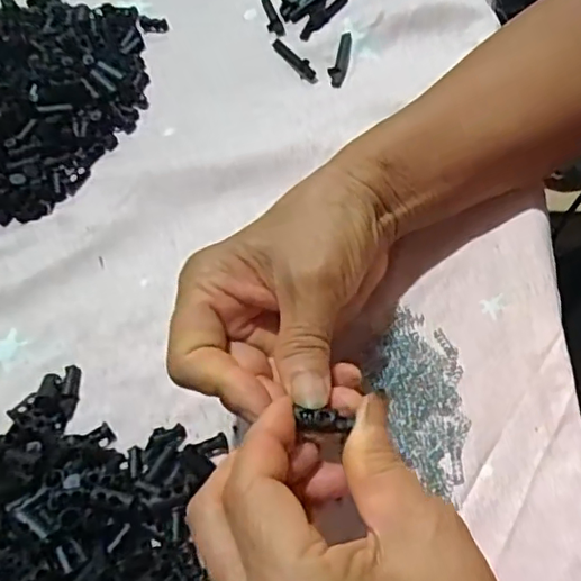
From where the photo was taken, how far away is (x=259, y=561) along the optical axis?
0.20 m

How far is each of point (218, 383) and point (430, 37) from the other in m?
0.26

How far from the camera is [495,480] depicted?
0.949ft

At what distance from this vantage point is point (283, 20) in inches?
16.46

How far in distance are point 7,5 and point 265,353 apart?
1.062ft

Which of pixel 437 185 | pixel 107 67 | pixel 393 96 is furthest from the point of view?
pixel 107 67

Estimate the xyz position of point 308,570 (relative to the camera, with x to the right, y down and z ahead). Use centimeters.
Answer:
(0.7, 8.3, 19.1)

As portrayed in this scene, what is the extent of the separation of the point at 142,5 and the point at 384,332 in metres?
0.28

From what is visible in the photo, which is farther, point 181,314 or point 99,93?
point 99,93

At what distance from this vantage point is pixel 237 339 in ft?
0.92

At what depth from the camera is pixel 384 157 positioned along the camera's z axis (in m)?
0.30

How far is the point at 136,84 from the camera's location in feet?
1.37

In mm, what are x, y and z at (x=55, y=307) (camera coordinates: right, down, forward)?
(-122, 9, 379)

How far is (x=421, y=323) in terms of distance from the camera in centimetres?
32.5

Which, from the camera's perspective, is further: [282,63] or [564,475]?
[282,63]

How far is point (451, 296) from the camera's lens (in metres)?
0.33

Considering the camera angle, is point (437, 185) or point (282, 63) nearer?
point (437, 185)

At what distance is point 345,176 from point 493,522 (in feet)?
0.57

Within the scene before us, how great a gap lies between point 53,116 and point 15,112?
0.064 ft

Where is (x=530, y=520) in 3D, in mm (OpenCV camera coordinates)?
(112, 107, 278)

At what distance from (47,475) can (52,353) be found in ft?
0.23

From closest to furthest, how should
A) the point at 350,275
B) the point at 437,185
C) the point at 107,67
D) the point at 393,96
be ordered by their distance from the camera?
the point at 350,275
the point at 437,185
the point at 393,96
the point at 107,67

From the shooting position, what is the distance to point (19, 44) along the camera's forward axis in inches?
16.91
